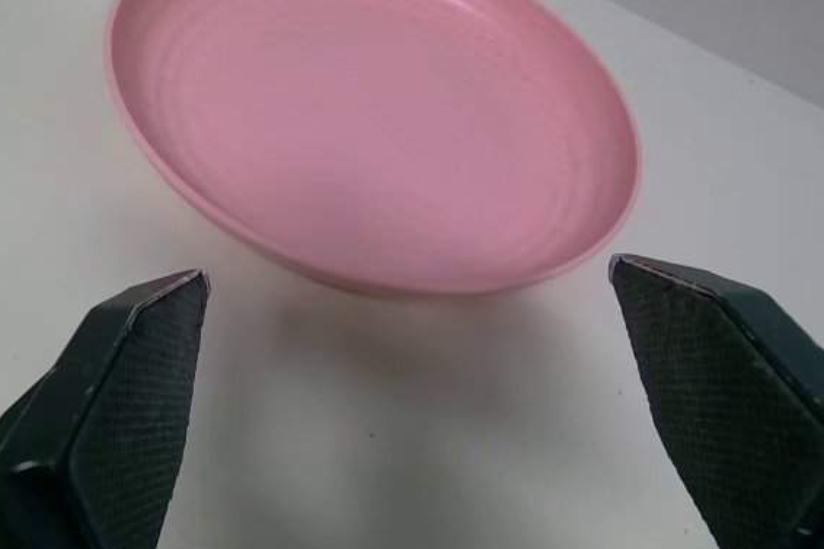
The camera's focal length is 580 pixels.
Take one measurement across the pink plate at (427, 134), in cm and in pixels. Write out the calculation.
Real size ≈ 18.7 cm
Edge pixels: (118, 2), (624, 219)
Size in the image = sqrt((624 - 118)^2 + (219 - 2)^2) = 551 px
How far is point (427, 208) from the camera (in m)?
0.203
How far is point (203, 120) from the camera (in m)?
0.200
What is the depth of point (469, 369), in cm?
17.1
